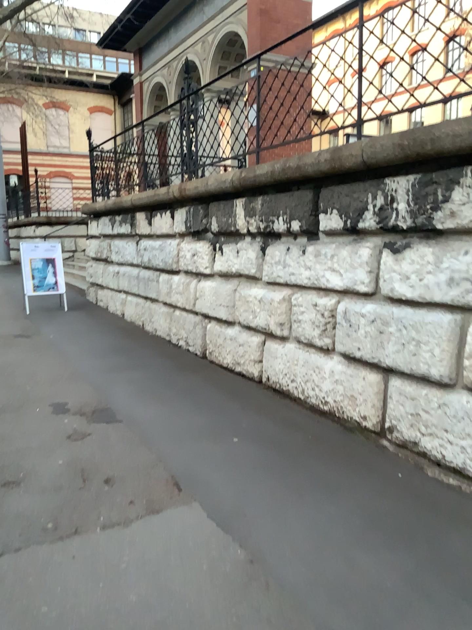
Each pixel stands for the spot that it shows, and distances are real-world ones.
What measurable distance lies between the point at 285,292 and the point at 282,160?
1.09 m

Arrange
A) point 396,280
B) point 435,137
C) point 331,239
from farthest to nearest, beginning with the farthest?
1. point 331,239
2. point 396,280
3. point 435,137

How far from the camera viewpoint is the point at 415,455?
3.22m

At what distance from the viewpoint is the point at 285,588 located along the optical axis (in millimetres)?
2158

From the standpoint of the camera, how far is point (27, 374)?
5.00 metres

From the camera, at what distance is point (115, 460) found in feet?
10.9

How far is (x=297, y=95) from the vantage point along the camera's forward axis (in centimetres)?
429

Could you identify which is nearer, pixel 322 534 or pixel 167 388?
pixel 322 534

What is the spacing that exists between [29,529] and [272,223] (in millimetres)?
3003

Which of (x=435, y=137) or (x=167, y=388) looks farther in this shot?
(x=167, y=388)

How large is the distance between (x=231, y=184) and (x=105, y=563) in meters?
3.55

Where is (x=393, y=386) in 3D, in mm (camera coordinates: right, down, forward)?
(1020, 504, 3373)

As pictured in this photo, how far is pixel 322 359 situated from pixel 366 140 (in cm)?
160

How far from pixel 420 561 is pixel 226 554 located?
866 mm

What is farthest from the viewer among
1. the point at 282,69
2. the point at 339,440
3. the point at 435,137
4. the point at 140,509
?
the point at 282,69

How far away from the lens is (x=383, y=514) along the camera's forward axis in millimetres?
2701

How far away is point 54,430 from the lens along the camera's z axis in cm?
375

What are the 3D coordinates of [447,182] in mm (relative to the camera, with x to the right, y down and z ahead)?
(1219, -722, 3004)

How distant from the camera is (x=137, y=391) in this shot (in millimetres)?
4602

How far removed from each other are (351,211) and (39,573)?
2.86 m

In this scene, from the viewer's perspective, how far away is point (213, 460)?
10.9 feet

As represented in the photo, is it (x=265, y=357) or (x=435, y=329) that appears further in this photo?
(x=265, y=357)

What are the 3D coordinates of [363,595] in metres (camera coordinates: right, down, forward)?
(0.52, 1.16, 2.11)
